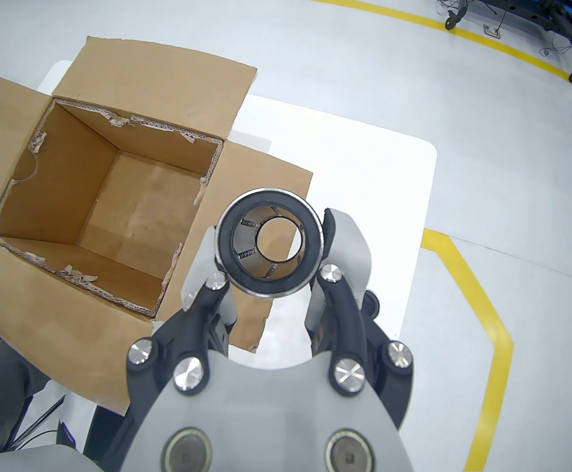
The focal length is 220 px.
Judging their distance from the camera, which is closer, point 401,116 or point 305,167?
point 305,167

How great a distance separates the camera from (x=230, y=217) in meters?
0.098

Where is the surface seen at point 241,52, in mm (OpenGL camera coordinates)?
(-205, 997, -1180)

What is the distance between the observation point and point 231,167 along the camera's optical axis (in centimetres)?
26.6

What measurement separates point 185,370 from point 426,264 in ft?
3.680

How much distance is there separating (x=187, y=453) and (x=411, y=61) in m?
1.721

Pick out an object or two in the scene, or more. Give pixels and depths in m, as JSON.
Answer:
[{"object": "metal cylinder", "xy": [267, 242], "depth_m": 0.253}, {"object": "box", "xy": [103, 192], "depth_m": 0.433}]

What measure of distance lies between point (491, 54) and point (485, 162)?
851 mm

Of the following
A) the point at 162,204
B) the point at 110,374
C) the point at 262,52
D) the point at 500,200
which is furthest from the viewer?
the point at 262,52

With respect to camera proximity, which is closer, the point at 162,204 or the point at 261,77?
the point at 162,204

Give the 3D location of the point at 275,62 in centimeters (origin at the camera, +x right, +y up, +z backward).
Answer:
(-0.5, 92.6, -116.5)

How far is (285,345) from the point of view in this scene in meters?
0.371

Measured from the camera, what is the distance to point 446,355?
0.842 m

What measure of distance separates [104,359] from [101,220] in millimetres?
295

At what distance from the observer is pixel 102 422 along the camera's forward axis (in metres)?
0.555

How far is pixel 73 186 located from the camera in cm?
37.9

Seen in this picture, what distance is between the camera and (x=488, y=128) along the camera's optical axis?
106.8 cm

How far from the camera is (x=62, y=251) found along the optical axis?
339 millimetres
